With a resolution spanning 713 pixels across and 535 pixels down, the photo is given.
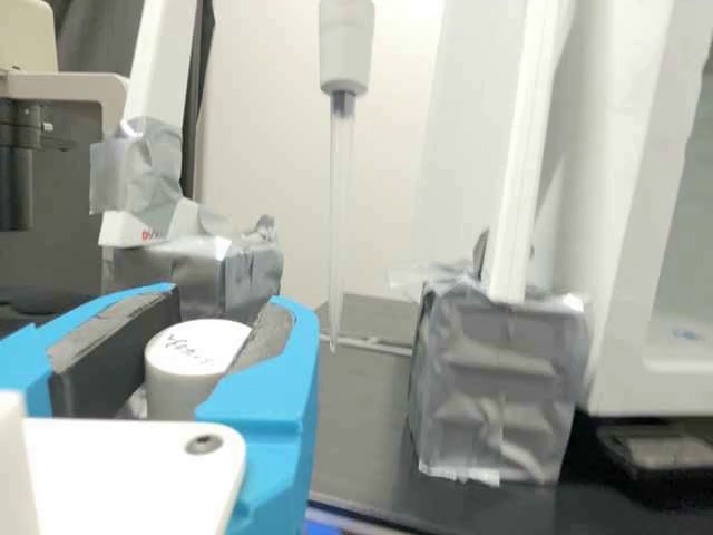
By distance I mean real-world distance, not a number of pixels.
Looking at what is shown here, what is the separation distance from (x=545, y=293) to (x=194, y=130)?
44.83 inches

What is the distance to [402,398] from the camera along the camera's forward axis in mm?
403

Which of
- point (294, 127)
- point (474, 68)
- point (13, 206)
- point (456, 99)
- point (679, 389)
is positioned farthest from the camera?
point (294, 127)

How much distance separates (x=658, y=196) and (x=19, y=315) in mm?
529

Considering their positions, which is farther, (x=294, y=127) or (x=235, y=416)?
(x=294, y=127)

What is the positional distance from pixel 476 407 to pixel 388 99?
0.980 metres

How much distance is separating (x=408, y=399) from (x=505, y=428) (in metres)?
0.089

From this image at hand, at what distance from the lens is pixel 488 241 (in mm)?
315

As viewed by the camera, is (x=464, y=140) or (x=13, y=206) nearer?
(x=13, y=206)

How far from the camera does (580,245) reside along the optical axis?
0.326 metres

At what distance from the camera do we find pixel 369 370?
458mm

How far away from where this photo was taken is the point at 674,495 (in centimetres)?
29.8

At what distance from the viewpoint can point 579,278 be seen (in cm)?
32.3

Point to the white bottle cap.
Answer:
(188, 362)

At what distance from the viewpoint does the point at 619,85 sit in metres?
0.304

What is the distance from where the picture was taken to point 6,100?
41.4 cm

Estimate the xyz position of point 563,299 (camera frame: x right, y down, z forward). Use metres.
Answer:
(0.121, 0.019, 0.293)

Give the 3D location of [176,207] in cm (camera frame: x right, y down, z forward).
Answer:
(-14.4, -4.7, 38.1)
